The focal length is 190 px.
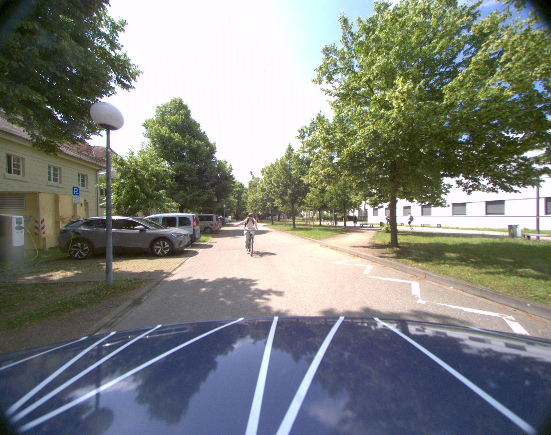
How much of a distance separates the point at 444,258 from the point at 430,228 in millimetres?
21194

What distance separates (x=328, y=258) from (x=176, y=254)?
6016 mm

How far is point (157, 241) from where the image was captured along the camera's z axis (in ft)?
27.3

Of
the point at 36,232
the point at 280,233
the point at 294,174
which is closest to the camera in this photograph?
the point at 36,232

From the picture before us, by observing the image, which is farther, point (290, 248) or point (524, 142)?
point (290, 248)

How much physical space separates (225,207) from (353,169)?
3354 cm

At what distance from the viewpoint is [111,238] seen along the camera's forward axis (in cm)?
740

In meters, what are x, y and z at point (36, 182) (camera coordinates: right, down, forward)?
(-20.25, -2.93, 16.66)

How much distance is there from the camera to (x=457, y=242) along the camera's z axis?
401 inches

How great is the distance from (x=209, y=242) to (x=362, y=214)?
5919cm

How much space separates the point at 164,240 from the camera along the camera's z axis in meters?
7.77

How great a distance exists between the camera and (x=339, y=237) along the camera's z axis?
13.5 meters

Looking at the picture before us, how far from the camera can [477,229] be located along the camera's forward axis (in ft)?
61.3

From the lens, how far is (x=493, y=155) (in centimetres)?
573

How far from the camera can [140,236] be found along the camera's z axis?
24.9ft

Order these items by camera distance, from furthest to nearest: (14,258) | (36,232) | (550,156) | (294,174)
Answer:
1. (294,174)
2. (36,232)
3. (14,258)
4. (550,156)

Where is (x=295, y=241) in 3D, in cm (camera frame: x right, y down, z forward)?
(127, 155, 1271)

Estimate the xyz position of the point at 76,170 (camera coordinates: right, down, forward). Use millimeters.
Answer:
(-20915, -4957, 20582)

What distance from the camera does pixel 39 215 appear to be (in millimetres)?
8433

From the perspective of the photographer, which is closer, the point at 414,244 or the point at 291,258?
the point at 291,258

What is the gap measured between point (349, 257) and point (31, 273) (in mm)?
10331

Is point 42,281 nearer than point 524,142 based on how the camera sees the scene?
No

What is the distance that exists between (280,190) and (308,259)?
39.1 ft
